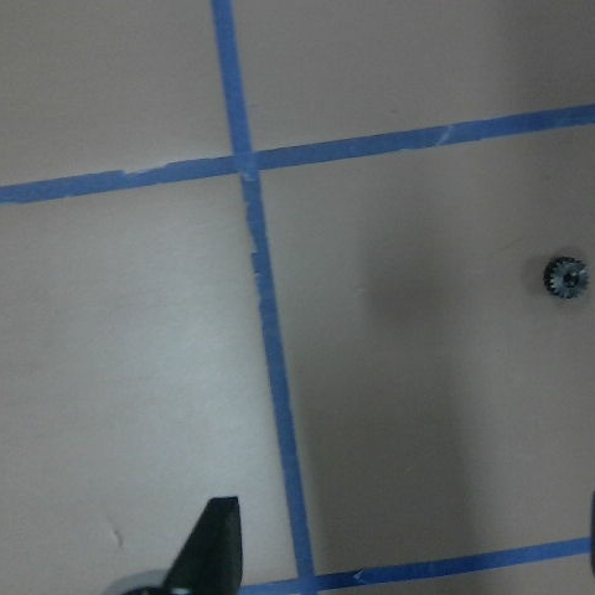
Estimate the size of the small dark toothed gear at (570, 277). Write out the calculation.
Physical size ≈ 2.2 cm
Edges: (544, 277), (588, 277)
Apparent size = 588 - 544 = 44 px
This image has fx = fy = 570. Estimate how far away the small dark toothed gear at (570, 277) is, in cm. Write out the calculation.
Distance = focal length × physical size / apparent size = 570 × 2.2 / 44 = 28.5 cm
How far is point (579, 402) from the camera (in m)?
0.322
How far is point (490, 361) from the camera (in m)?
0.317
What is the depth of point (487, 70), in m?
0.293
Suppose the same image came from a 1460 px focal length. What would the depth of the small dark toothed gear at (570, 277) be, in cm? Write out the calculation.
Distance = focal length × physical size / apparent size = 1460 × 2.2 / 44 = 73.0 cm
